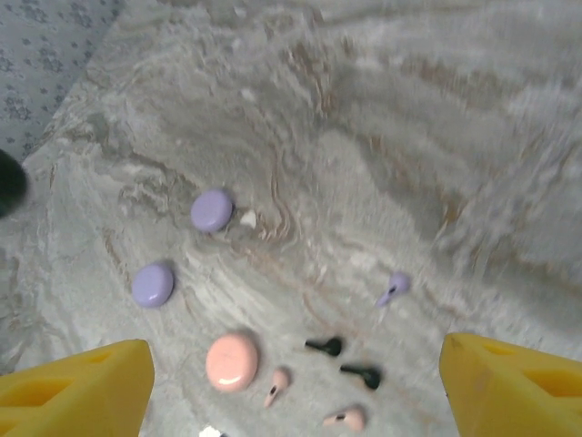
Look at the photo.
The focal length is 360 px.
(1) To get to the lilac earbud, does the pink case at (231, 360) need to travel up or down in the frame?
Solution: Up
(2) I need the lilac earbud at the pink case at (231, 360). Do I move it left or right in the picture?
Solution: Left
